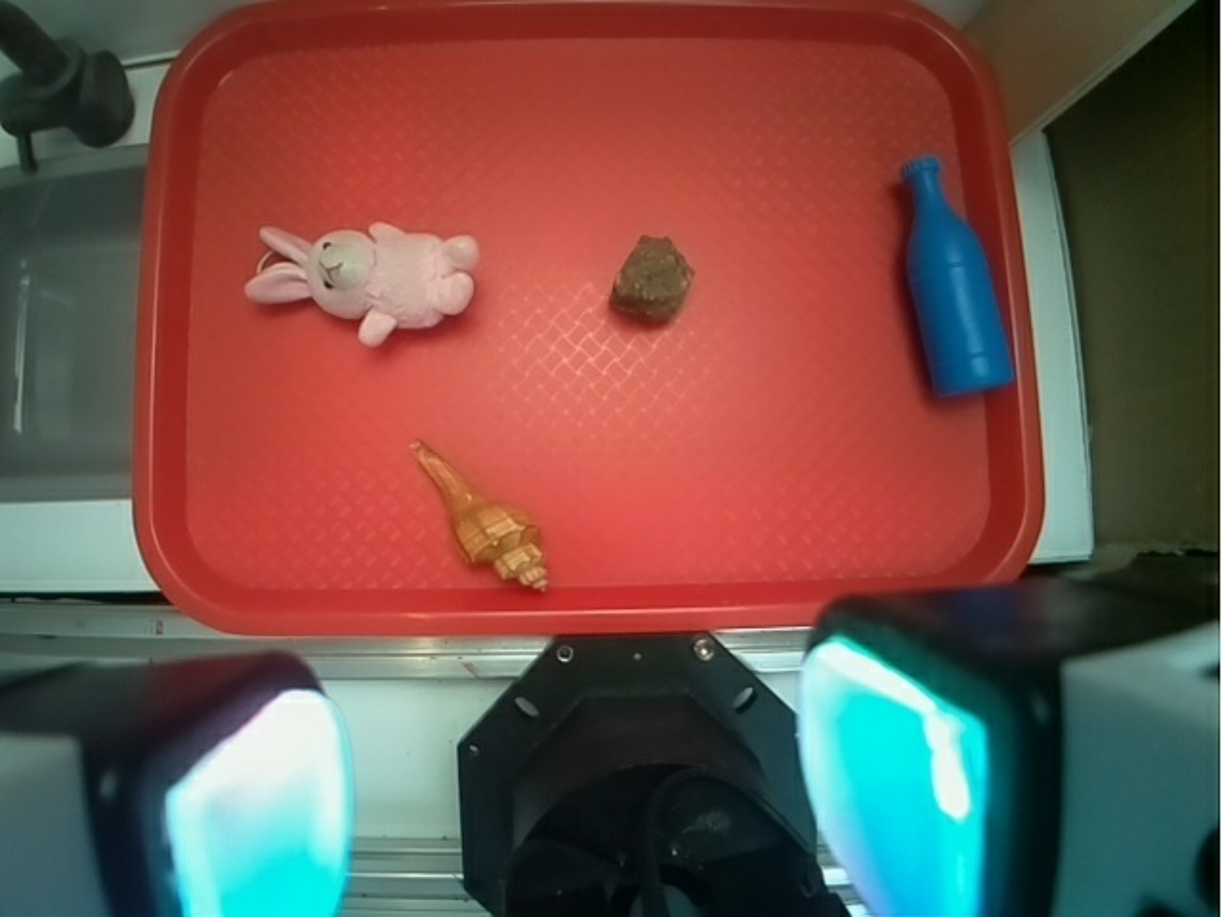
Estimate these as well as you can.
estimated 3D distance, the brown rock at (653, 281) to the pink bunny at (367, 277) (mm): 118
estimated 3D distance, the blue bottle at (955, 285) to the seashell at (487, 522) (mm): 228
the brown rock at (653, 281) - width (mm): 30
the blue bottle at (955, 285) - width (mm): 35
